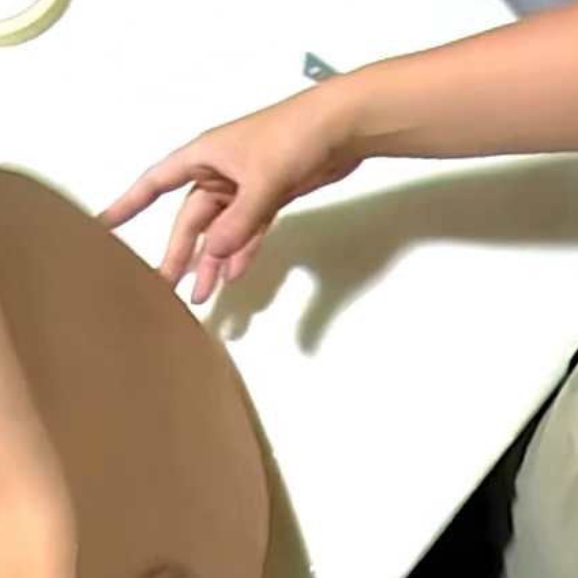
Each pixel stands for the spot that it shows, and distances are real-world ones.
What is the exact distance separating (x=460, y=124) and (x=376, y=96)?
4.4cm

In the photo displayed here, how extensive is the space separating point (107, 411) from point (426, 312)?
0.872 ft

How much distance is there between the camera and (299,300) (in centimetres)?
53.5

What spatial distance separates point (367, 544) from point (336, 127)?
251 mm

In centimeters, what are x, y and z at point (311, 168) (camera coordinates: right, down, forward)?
(1.2, -6.2, 42.6)

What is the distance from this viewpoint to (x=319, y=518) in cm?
49.7

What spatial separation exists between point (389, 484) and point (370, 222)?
0.557ft

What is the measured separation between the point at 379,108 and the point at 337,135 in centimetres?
2.5

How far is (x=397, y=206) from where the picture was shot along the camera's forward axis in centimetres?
54.4

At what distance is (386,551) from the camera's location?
49.3cm

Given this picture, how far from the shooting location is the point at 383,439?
51.6 cm

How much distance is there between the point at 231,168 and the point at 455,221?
179mm

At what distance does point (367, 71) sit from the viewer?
419 mm

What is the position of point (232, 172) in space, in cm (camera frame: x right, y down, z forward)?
(-3.0, -6.1, 43.3)

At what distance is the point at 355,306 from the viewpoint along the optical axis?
20.53 inches

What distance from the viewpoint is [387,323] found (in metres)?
0.52

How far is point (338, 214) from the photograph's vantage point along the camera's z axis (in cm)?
53.9

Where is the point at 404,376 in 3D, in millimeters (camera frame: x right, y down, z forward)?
(74, 57, 523)
